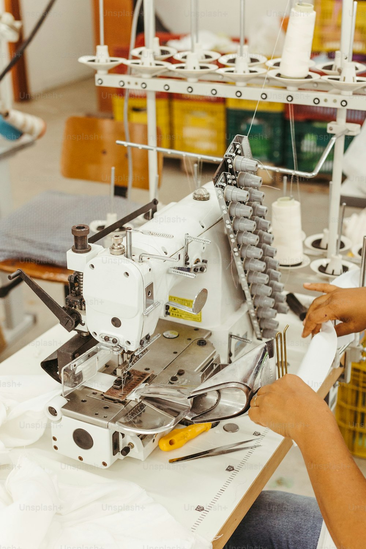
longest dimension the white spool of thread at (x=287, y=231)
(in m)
0.14 metres
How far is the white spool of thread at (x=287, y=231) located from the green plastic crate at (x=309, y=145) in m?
2.15 metres
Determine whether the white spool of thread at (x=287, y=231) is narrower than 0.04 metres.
no
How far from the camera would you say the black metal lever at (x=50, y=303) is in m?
1.52 metres
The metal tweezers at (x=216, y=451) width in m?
0.01 metres
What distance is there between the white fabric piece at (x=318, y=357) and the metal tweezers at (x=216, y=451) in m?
0.23 metres
